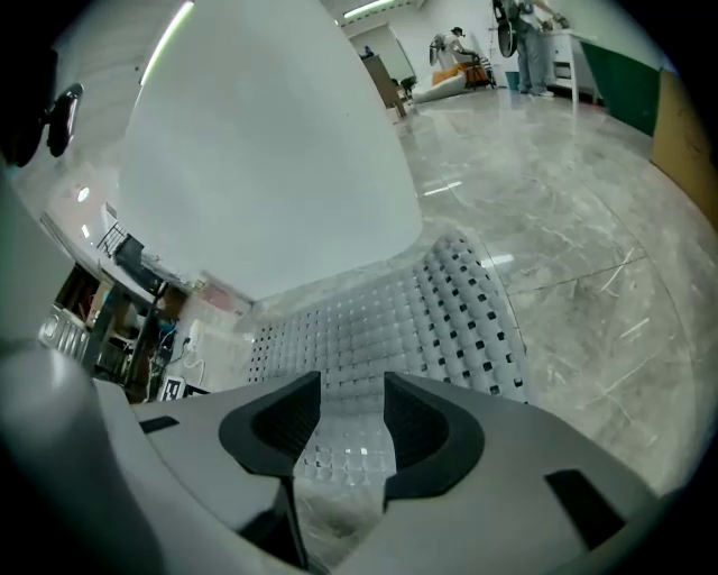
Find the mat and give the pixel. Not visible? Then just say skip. x=381, y=315
